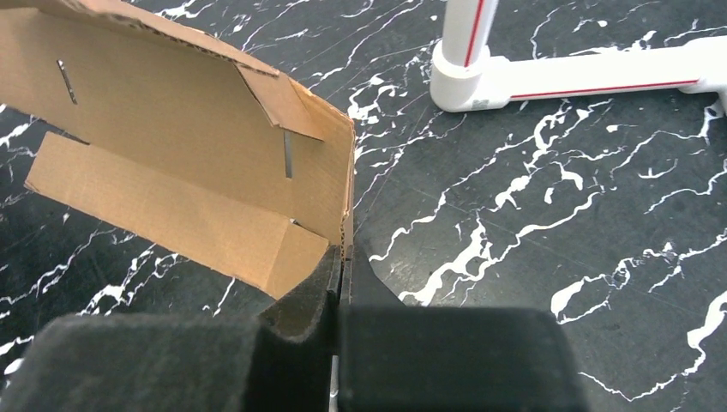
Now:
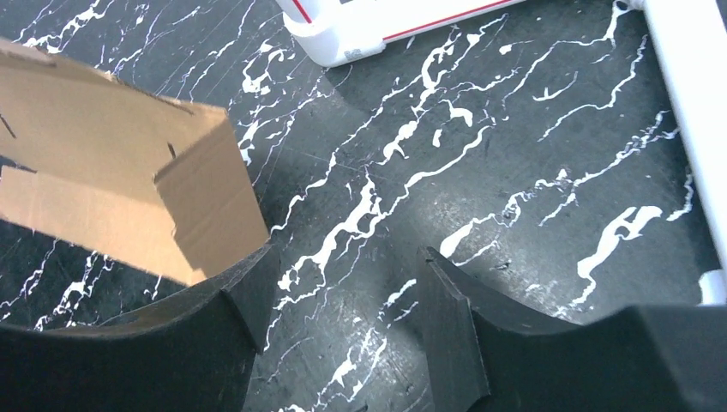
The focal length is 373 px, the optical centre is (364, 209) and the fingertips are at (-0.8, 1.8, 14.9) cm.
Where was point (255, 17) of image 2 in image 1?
[367, 51]
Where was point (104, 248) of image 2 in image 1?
[160, 237]
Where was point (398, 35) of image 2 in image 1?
[524, 96]
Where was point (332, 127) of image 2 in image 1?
[443, 167]
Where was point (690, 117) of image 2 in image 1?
out of view
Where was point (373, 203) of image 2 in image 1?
[483, 248]
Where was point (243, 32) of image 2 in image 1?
[353, 62]
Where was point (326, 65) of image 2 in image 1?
[446, 109]
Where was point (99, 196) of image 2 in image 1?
[164, 179]
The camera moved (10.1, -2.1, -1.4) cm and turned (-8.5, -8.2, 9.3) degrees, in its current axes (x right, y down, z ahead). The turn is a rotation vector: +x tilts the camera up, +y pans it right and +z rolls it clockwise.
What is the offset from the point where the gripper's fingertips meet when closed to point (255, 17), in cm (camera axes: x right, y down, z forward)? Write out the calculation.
Same point in image 1: (367, 51)
Lens distortion: small
Without the rotation = (367, 51) rotated by (8.5, 8.2, -9.3) degrees = (390, -23)
Parallax in x = 390 - 255 = 135 px
Pixels from centre = 390 - 364 = 26 px
Depth = (focal length * move right - pixels from centre * move ahead) / parallax = (373 * 10.1 - 26 * (-1.4)) / 135 = (3767.3 - (-36.4)) / 135 = 3803.7 / 135 = 28.2 cm
Right of the camera ≈ -8.3 cm
Down from the camera ≈ -14.7 cm
Offset = (right, down, depth) - fingertips = (-8.3, -14.7, 28.2) - (-0.8, 1.8, 14.9) = (-7.5, -16.5, 13.3) cm
Between the fingers? no
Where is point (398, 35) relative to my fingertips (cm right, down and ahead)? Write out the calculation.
Same point in image 1: (524, 96)
Lens distortion: small
Without the rotation = (524, 96) rotated by (8.5, 8.2, -9.3) degrees = (576, -13)
Parallax in x = 576 - 398 = 178 px
Pixels from centre = 576 - 364 = 212 px
Depth = (focal length * move right - pixels from centre * move ahead) / parallax = (373 * 10.1 - 212 * (-1.4)) / 178 = (3767.3 - (-296.8)) / 178 = 4064.1 / 178 = 22.8 cm
Right of the camera = (x - centre x) * depth / focal length = (398 - 364) * 22.8 / 373 = 2.1 cm
Down from the camera = (y - centre y) * depth / focal length = (35 - 209) * 22.8 / 373 = -10.6 cm
Offset = (right, down, depth) - fingertips = (2.1, -10.6, 22.8) - (-0.8, 1.8, 14.9) = (2.9, -12.4, 7.9) cm
Between the fingers? no
